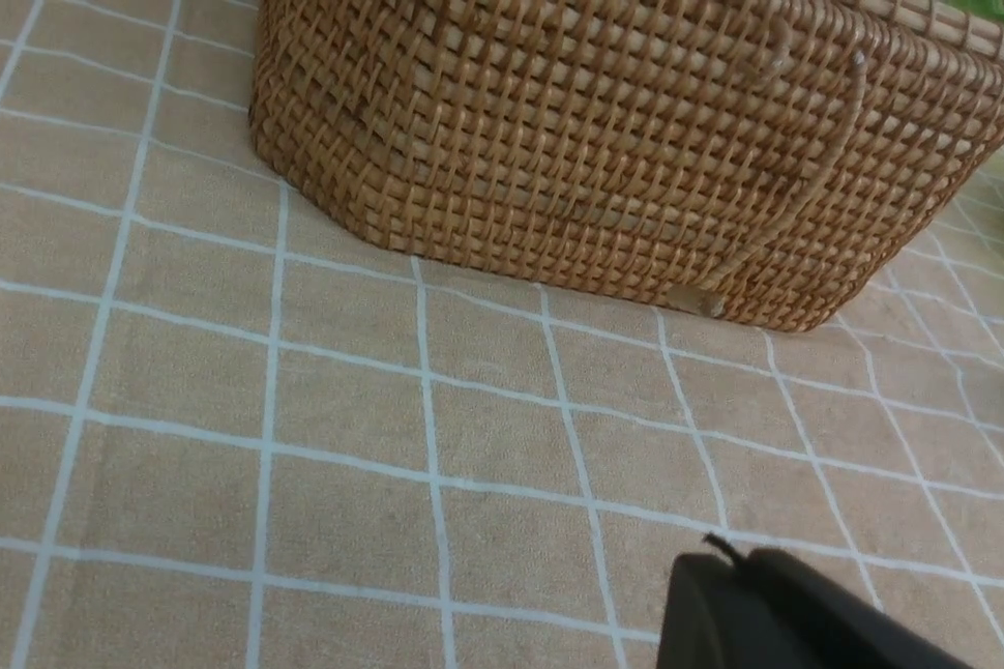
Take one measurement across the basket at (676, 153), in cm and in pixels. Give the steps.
Real size ≈ 23.7 cm
Edge pixels: (270, 165), (977, 165)
Apparent size = 977 - 270 = 707 px
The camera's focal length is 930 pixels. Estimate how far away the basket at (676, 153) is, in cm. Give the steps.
Depth = focal length · real size / apparent size = 930 · 23.7 / 707 = 31.2 cm
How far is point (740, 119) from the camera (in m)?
0.285
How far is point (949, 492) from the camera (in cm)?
36.0
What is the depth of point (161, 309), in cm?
27.7
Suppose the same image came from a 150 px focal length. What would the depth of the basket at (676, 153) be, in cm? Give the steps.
Depth = focal length · real size / apparent size = 150 · 23.7 / 707 = 5.0 cm
